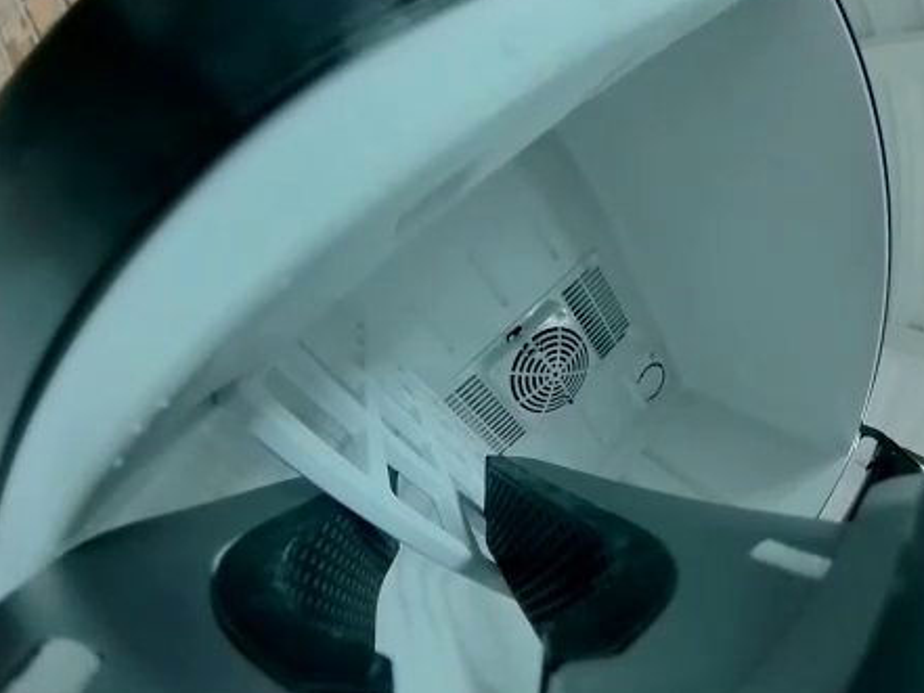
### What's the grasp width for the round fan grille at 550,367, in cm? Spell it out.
Eight centimetres.

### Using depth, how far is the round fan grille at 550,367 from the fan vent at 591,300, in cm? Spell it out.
Seven centimetres.

